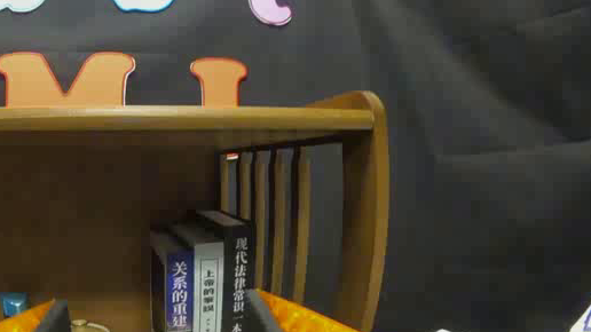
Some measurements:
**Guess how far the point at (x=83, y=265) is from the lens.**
~48.6 cm.

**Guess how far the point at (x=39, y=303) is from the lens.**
~44.6 cm.

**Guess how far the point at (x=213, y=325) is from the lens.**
~40.8 cm.

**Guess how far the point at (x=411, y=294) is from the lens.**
~117.9 cm.

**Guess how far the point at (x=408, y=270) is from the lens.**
~120.1 cm.

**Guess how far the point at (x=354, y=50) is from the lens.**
~134.6 cm.

